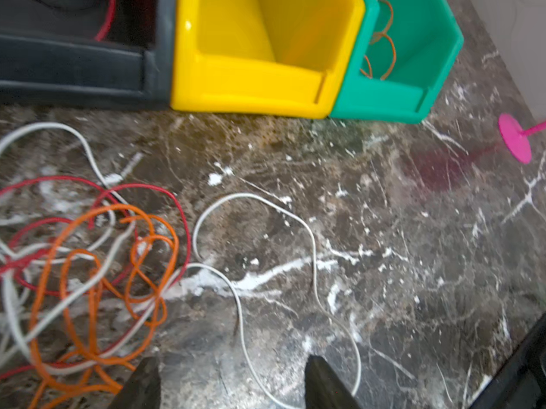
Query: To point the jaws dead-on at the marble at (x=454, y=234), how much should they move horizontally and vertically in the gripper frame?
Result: Right: 226 mm, down: 65 mm.
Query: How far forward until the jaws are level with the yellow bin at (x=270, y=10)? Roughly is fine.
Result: 233 mm.
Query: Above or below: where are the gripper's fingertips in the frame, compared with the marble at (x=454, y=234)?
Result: Below.
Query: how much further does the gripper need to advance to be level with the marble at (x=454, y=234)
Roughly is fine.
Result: 188 mm.
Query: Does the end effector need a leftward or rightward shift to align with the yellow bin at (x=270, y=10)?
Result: Right.
